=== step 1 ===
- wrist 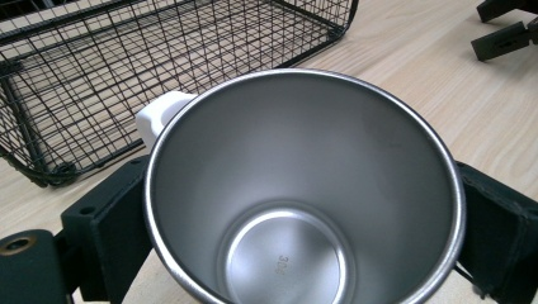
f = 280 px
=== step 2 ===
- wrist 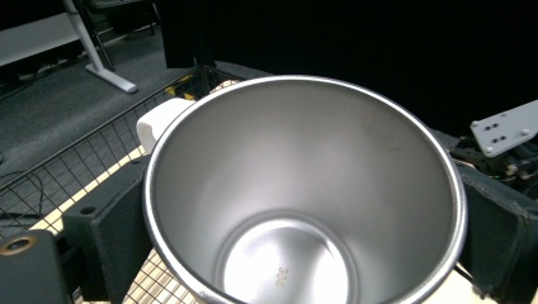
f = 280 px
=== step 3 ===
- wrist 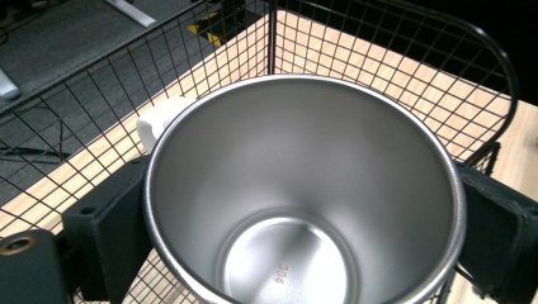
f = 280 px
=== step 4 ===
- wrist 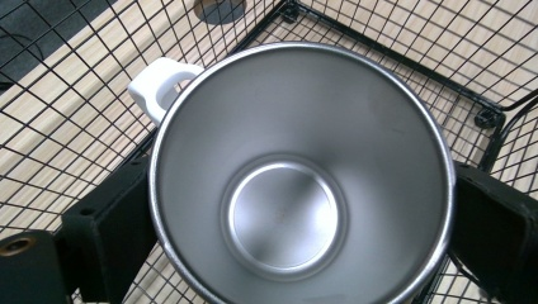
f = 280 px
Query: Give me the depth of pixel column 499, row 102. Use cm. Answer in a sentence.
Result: The camera is separated from pixel column 499, row 102 by 21.0 centimeters.
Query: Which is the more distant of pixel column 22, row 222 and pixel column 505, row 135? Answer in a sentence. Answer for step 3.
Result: For pixel column 22, row 222 versus pixel column 505, row 135, the deeper object is pixel column 505, row 135.
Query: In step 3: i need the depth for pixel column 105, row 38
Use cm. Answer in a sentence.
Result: Measured from the camera, pixel column 105, row 38 is 154.2 centimeters away.
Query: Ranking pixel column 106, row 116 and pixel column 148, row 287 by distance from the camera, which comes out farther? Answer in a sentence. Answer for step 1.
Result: Of pixel column 106, row 116 and pixel column 148, row 287, the one with the larger depth is pixel column 106, row 116.
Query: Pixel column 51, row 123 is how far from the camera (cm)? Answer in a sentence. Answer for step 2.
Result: In camera coordinates, pixel column 51, row 123 has a depth of 152.6 centimeters.
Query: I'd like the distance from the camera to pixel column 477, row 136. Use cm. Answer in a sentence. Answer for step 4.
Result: The z-distance from the camera to pixel column 477, row 136 is 20.5 centimeters.
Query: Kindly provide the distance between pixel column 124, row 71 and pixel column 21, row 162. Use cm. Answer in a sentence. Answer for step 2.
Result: Measured point to point, pixel column 124, row 71 and pixel column 21, row 162 are 91.9 centimeters apart.
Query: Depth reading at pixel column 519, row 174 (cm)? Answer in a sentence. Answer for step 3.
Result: The estimated depth of pixel column 519, row 174 from the camera is 30.4 centimeters.
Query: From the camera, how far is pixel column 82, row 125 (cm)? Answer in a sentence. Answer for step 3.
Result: The range from the camera to pixel column 82, row 125 is 110.1 centimeters.
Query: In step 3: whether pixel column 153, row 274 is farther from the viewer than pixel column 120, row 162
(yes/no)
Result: No.
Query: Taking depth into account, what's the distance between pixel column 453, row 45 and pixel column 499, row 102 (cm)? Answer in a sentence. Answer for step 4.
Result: As the crow flies, pixel column 453, row 45 to pixel column 499, row 102 is 6.2 centimeters.
